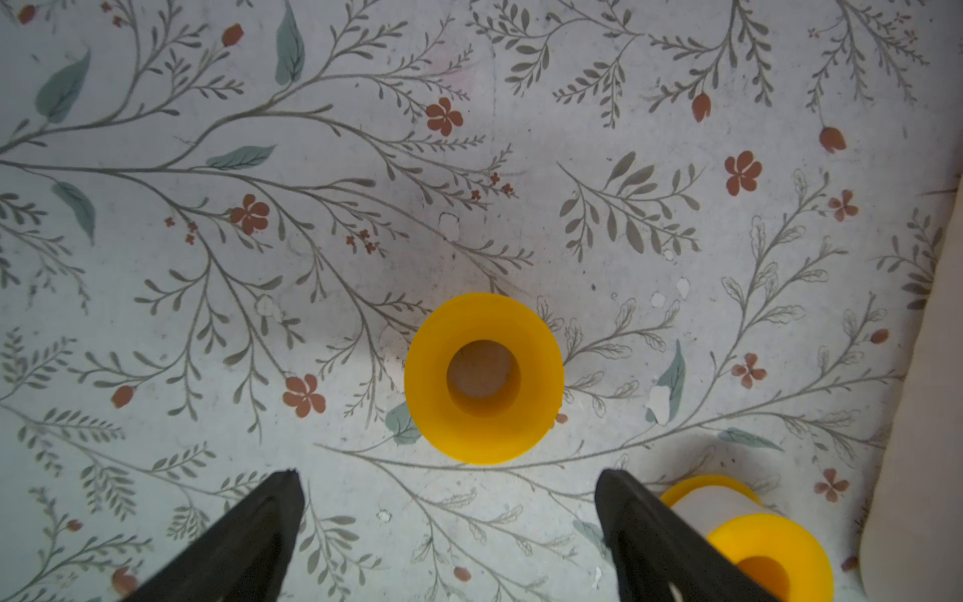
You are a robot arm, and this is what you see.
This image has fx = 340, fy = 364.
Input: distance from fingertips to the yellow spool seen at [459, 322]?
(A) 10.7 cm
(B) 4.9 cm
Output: (B) 4.9 cm
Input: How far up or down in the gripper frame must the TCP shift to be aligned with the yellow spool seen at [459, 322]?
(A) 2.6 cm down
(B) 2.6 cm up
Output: (B) 2.6 cm up
